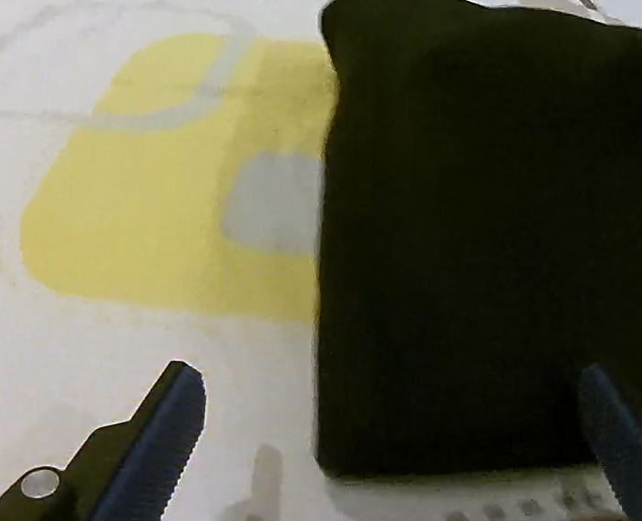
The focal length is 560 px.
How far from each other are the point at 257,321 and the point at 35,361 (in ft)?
0.272

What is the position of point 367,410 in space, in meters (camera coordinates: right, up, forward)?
(0.012, -0.041, 0.149)

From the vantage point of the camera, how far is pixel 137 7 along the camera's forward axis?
35.7 centimetres

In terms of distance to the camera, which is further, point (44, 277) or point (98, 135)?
point (98, 135)

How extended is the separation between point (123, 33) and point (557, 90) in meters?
0.272

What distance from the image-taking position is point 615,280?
177 mm

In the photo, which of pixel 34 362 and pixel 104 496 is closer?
pixel 104 496

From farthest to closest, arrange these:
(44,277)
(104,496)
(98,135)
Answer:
1. (98,135)
2. (44,277)
3. (104,496)

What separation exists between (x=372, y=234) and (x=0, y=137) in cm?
20.2

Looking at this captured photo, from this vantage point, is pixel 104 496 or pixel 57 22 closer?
pixel 104 496

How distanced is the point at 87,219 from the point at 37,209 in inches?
0.99

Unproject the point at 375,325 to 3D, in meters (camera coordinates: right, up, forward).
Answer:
(0.015, -0.019, 0.160)

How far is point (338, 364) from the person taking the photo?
0.524 ft

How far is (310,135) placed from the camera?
28.0cm

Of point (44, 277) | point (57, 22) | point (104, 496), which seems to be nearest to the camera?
point (104, 496)

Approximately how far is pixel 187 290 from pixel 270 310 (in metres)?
0.032

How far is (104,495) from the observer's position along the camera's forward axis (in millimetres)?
75

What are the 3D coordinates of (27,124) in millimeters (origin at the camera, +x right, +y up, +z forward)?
(-156, 67, 257)

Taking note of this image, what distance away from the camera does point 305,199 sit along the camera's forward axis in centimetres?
24.7

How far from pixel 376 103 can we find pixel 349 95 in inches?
0.55

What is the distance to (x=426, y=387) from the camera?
0.149 meters

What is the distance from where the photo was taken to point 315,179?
257 mm

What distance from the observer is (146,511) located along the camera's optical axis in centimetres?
8.6
